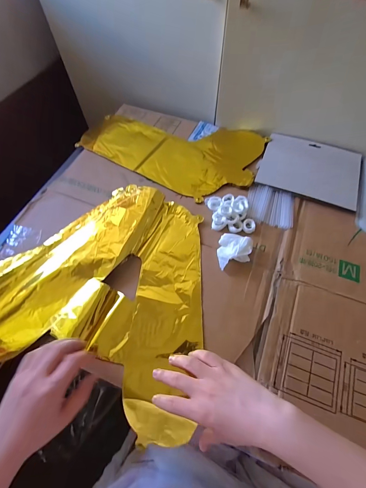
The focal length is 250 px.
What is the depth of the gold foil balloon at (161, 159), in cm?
57.7
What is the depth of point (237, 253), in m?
0.410
